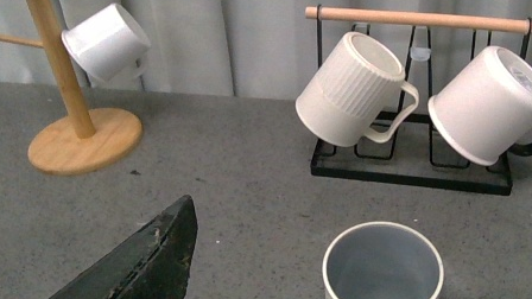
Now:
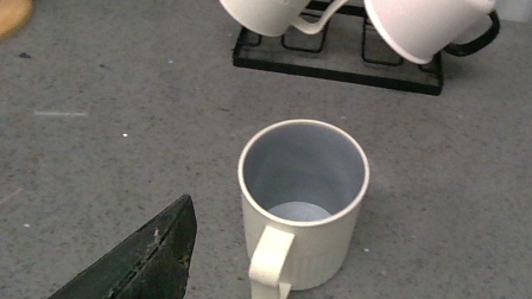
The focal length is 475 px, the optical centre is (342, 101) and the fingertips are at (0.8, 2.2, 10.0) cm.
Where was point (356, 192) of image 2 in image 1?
[432, 291]
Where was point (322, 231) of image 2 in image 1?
out of view
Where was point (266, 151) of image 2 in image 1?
[346, 252]
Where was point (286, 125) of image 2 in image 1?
[363, 227]
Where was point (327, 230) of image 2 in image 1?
out of view
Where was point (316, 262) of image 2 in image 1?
out of view
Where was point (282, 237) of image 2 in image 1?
out of view
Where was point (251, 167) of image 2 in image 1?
[333, 268]
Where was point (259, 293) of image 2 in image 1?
out of view
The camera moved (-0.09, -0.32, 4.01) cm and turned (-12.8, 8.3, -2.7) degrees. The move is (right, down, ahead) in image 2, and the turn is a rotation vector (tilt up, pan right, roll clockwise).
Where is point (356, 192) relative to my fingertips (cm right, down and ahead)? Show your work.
In image 1: (432, 291)
Lens distortion: small, but the parallax is too slight for a reliable depth
Depth ≈ 31.8 cm
Right of the camera = (x − centre x) × depth / focal length = (356 − 342) × 31.8 / 475 = 0.9 cm
Down from the camera = (y − centre y) × depth / focal length = (192 − 101) × 31.8 / 475 = 6.1 cm
Offset = (right, down, depth) − fingertips = (0.9, 6.1, 31.8) − (0.8, 2.2, 10.0) = (0.1, 3.9, 21.8) cm
If I closed now, would that point be between the fingertips? no
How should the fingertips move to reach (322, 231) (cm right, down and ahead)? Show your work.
In image 1: out of view, so can't triangulate
Depth ≈ 27.7 cm
Right of the camera = (x − centre x) × depth / focal length = (322 − 342) × 27.7 / 475 = -1.2 cm
Down from the camera = (y − centre y) × depth / focal length = (231 − 101) × 27.7 / 475 = 7.6 cm
Offset = (right, down, depth) − fingertips = (-1.2, 7.6, 27.7) − (0.8, 2.2, 10.0) = (-2.0, 5.4, 17.7) cm
If I closed now, would that point be between the fingertips? no
